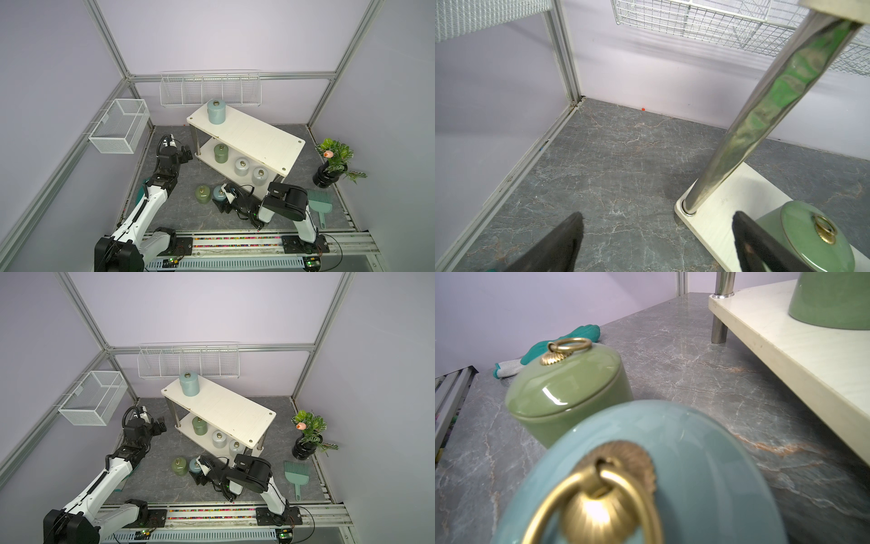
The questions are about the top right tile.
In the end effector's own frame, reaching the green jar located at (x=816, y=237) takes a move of 19.0 cm to the right, 9.4 cm down and 4.5 cm forward.
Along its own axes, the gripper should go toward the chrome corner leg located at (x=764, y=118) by 8.7 cm to the right and 4.4 cm up.
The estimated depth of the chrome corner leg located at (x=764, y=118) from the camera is 12.0 cm.
